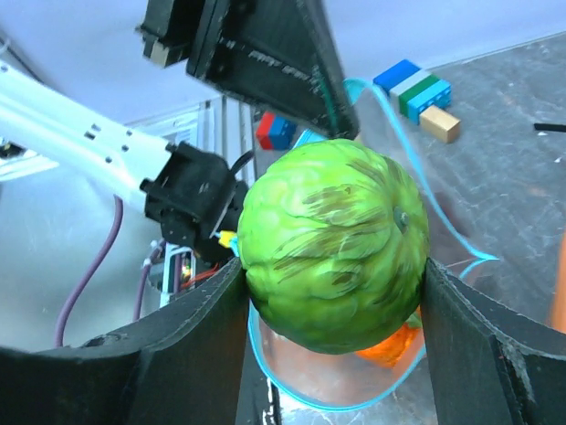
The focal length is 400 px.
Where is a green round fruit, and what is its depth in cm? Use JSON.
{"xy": [333, 223], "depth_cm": 11.0}
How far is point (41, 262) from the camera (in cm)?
53.9
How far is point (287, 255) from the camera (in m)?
0.110
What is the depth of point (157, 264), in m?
0.502
